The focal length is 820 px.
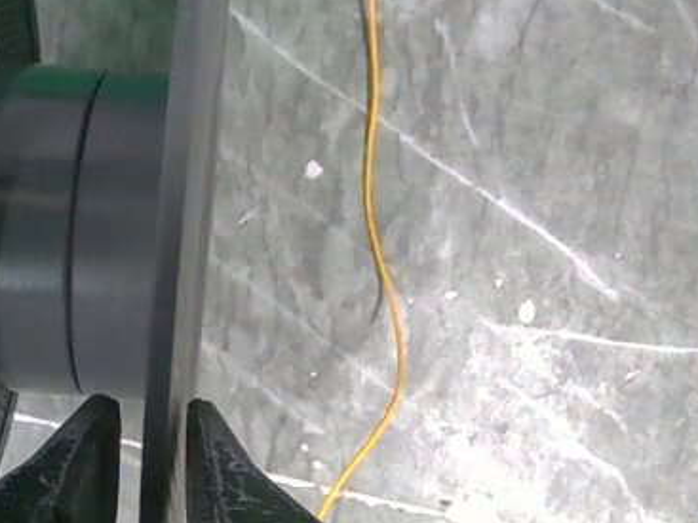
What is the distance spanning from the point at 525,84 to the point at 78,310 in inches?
8.05

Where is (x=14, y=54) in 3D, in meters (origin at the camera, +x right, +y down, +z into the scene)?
(-0.090, -0.056, 0.212)

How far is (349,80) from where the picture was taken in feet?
1.000

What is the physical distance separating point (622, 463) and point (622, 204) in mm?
98

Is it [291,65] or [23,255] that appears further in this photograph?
[291,65]

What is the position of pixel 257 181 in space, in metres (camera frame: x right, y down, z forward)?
(-0.034, -0.029, 0.302)

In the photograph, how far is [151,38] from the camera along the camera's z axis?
0.293m

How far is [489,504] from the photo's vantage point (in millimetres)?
329

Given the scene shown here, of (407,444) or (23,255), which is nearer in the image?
(23,255)

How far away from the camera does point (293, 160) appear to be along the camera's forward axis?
0.999ft

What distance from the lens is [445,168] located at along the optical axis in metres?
0.313

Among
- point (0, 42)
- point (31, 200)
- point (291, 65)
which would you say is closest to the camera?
point (31, 200)

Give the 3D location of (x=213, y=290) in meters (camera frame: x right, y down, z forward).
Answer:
(-0.051, 0.011, 0.304)

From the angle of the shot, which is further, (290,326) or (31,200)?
(290,326)

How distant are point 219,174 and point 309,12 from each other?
0.213 ft

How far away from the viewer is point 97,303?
0.530 feet

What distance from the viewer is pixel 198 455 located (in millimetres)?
109

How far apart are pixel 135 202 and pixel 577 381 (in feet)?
0.716

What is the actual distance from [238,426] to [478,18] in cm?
17.2

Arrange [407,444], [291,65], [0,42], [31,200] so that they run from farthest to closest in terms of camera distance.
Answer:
[407,444] → [291,65] → [0,42] → [31,200]

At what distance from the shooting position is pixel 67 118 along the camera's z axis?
0.536 ft

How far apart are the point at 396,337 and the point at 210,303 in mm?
71

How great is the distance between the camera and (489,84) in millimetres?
312
